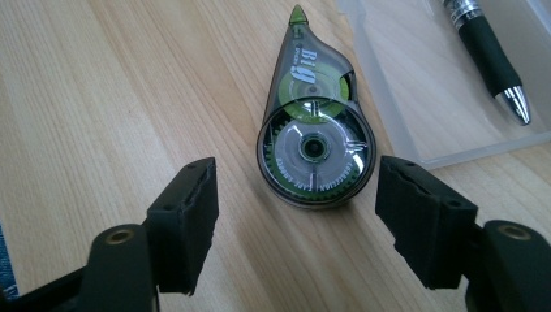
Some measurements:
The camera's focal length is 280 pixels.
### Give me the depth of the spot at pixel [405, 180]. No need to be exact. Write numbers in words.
Eight centimetres.

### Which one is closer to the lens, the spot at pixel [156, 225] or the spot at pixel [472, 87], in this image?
The spot at pixel [156, 225].

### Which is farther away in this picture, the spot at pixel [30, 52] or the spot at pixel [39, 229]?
The spot at pixel [30, 52].

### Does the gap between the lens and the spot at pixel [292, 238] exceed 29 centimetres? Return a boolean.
False

